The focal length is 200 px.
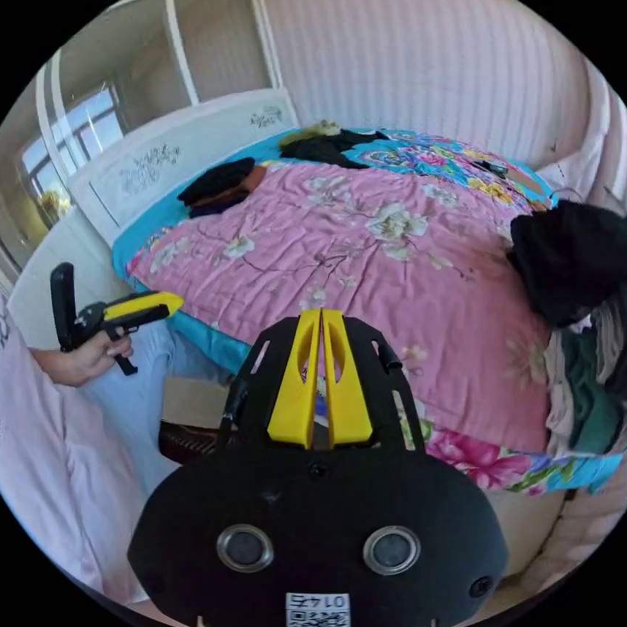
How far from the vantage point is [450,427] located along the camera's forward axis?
253mm

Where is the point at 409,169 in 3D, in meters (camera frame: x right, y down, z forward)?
(0.431, -0.649, 0.730)

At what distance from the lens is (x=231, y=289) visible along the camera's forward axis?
46.1 cm

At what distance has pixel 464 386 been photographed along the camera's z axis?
271 mm

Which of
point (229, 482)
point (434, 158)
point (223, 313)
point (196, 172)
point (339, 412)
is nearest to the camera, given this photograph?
point (229, 482)

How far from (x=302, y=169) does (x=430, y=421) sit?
1.030 m

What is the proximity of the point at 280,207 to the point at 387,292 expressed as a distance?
18.66 inches

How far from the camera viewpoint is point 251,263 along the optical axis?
19.35 inches

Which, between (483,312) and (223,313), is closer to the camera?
(483,312)

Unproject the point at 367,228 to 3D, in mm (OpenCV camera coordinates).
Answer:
(148, -233, 521)

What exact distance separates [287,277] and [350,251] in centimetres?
16.1

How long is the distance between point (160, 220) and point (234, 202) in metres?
0.481

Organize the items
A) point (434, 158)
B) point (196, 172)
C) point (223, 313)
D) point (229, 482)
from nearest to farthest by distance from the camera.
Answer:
1. point (229, 482)
2. point (223, 313)
3. point (434, 158)
4. point (196, 172)

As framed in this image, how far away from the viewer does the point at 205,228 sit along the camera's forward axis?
0.632m

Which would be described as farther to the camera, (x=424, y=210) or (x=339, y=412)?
(x=424, y=210)

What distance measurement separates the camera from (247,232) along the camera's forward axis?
22.50 inches

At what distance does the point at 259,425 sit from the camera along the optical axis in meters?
0.061

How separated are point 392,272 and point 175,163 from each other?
1.443 metres

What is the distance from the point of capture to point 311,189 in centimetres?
67.3

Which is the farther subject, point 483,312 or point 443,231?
point 443,231

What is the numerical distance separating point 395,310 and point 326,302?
0.438 ft

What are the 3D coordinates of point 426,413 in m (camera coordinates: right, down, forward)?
(0.176, 0.158, 0.270)

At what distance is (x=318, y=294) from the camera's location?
411 millimetres
